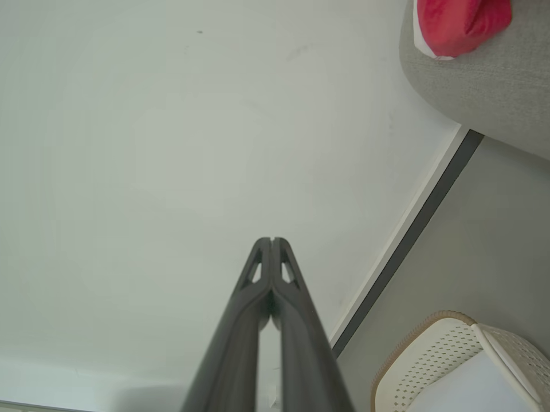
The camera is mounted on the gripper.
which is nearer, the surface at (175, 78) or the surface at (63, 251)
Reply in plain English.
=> The surface at (175, 78) is closer.
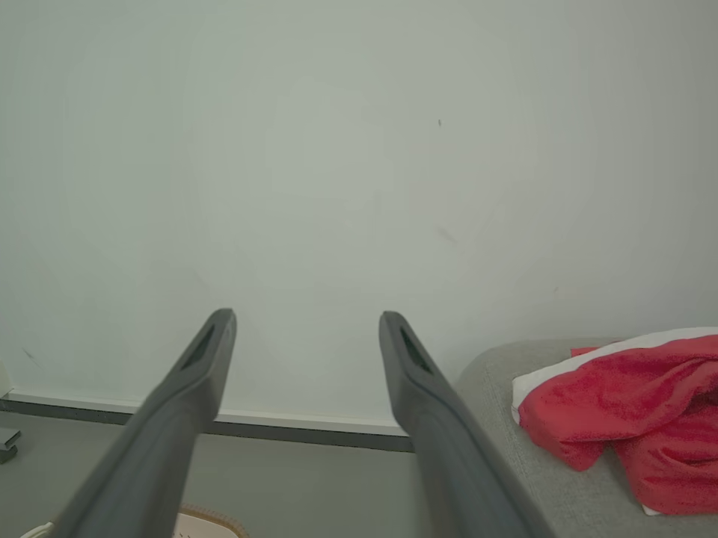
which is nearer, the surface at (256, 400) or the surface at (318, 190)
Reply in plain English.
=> The surface at (318, 190) is closer.
